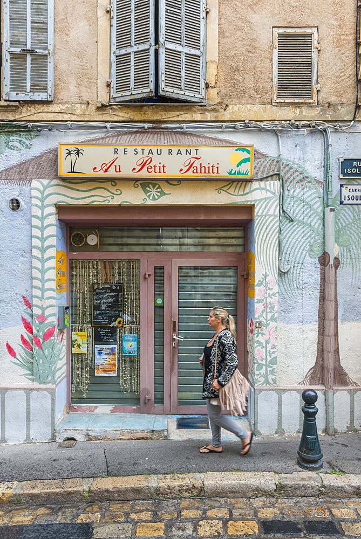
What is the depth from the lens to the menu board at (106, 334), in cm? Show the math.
Edges: (93, 335), (116, 335)
Physical size parallel to the image plane: about 34.1 cm
Size in the image = 116 - 93 = 23 px
Focal length: about 410 px
Depth = focal length * physical size / size in the image = 410 * 34.1 / 23 = 607.9 cm
